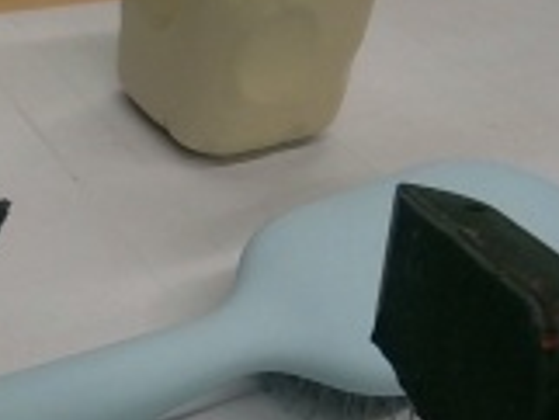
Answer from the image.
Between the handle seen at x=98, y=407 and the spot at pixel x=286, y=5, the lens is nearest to the handle seen at x=98, y=407.
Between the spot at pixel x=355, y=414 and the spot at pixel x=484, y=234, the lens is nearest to the spot at pixel x=484, y=234.
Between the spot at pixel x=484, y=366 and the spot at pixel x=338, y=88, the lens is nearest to the spot at pixel x=484, y=366.
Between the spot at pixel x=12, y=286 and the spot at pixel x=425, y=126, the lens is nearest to the spot at pixel x=12, y=286.
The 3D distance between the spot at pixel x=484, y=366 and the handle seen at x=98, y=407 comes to 10.6 centimeters.
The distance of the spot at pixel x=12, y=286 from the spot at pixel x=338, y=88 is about 16.0 centimeters.
